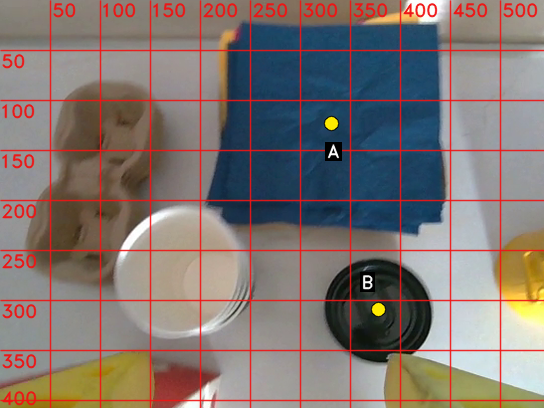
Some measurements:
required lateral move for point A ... right
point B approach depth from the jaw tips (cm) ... 21.4
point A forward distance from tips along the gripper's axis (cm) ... 31.5
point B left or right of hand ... right
